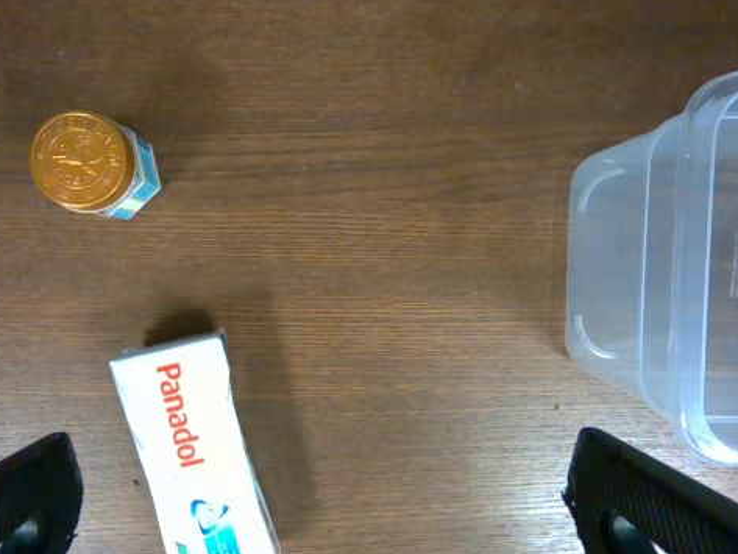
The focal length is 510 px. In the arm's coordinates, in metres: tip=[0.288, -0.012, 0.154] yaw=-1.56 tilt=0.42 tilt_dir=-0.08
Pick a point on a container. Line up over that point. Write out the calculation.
Container: at (696, 270)
Going straight down, the gripper lands at: (314, 334)
Offset right in the image ≈ 0.126 m
Offset up in the image ≈ 0.035 m
Image right, in the arm's axes = (cos(yaw), sin(yaw)) = (cos(-1.56), sin(-1.56)) = (0.011, -1.000)
Image up, in the arm's axes = (-sin(yaw), cos(yaw)) = (1.000, 0.011)
Move = offset right × image right + offset up × image up = 0.126 × (0.011, -1.000) + 0.035 × (1.000, 0.011) = (0.036, -0.126) m
Goal = tip + move = (0.288, -0.012) + (0.036, -0.126) = (0.324, -0.138) m
Length of the move = √(0.036² + (-0.126)²) = 0.131 m
Lined up before moving (within 0.02 m)? 0.131 ≥ 0.02, so no
